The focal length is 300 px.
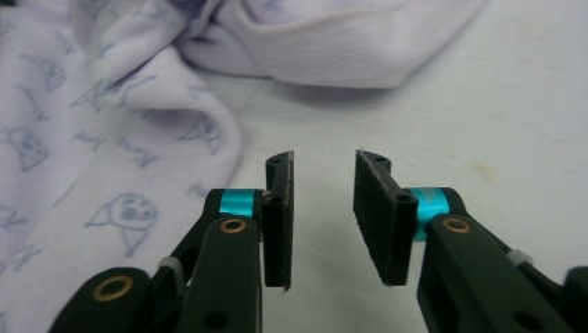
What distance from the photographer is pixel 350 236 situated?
12.5cm

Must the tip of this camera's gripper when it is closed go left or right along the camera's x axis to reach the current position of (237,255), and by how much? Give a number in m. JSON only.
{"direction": "left", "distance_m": 0.020}

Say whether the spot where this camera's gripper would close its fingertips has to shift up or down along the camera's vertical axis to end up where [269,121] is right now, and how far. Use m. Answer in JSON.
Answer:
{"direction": "up", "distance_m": 0.031}

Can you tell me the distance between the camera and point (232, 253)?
63 mm

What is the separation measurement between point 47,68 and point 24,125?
0.061 meters

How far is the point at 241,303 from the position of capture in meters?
0.051

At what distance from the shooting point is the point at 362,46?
5.44 inches

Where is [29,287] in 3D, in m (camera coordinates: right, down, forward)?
(-0.119, 0.055, 0.136)

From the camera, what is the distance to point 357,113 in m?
0.159

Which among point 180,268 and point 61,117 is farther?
point 61,117

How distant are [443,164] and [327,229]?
0.060m

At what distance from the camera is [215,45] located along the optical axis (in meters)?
0.184

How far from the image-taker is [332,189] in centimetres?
13.8

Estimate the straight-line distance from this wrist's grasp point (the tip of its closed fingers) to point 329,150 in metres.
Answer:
0.041

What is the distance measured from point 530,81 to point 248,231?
0.164 meters

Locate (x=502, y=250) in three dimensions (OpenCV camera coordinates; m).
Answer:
(0.045, 0.018, 0.064)

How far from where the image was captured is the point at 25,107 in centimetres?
20.8

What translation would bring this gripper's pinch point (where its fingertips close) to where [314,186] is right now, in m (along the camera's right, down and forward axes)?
(0.001, 0.003, 0.028)

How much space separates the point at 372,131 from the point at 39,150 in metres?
0.201

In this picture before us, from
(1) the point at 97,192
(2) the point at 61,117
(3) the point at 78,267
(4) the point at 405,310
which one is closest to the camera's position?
(4) the point at 405,310

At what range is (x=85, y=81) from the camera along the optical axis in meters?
0.219

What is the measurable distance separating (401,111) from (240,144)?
8.6 cm

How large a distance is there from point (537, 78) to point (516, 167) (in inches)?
2.26

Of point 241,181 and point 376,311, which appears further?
point 241,181

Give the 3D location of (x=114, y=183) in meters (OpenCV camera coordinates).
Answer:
(-0.096, 0.010, 0.161)

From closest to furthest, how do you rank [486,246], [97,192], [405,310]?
1. [486,246]
2. [405,310]
3. [97,192]
